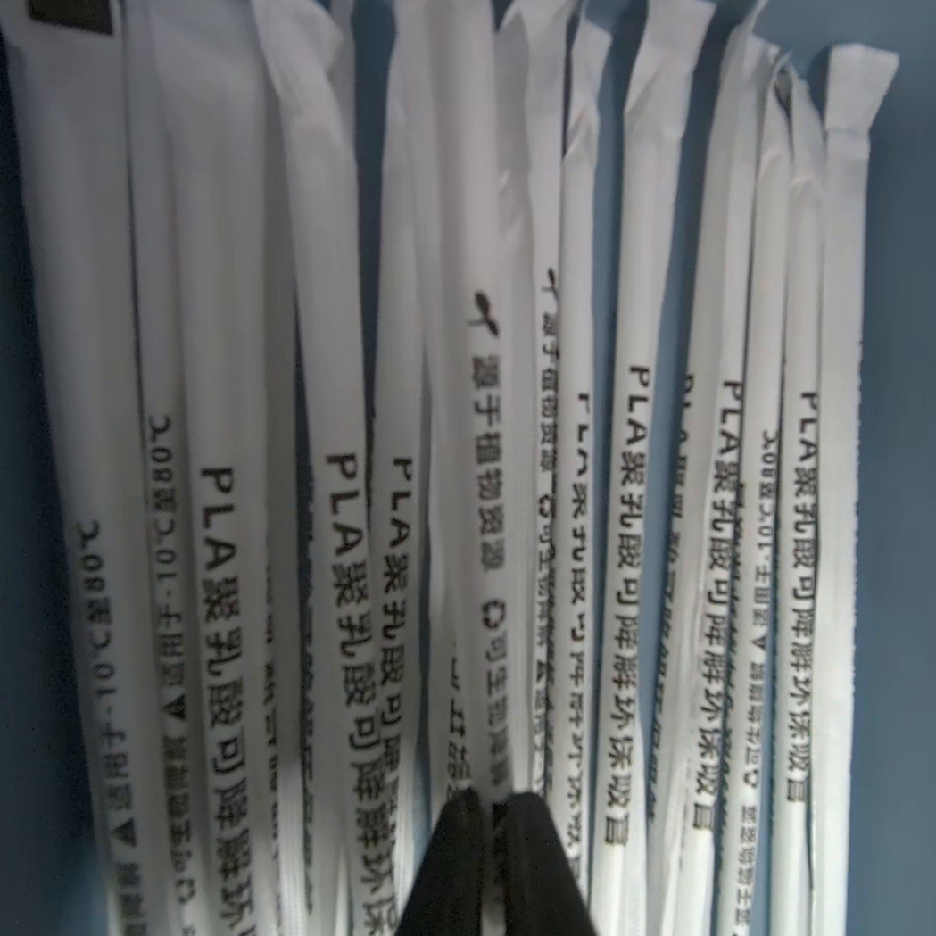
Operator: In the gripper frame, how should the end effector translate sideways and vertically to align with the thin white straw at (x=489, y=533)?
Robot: It's 0.1cm to the right and 3.6cm up.
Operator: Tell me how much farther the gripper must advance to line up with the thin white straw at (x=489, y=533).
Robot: Roughly 2.3cm ahead of the tips.
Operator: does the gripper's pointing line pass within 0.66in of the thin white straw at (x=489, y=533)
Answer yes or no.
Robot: no
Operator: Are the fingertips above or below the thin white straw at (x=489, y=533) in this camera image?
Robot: The fingertips appear below the thin white straw at (x=489, y=533) in the camera image.
